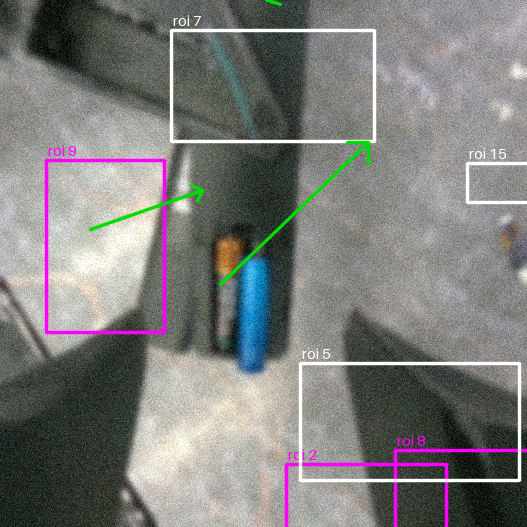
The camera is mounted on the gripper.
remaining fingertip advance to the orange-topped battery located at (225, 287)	2.2cm
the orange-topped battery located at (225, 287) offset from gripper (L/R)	0.7cm left
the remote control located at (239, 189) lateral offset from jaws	0.2cm left
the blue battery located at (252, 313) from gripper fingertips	2.2cm
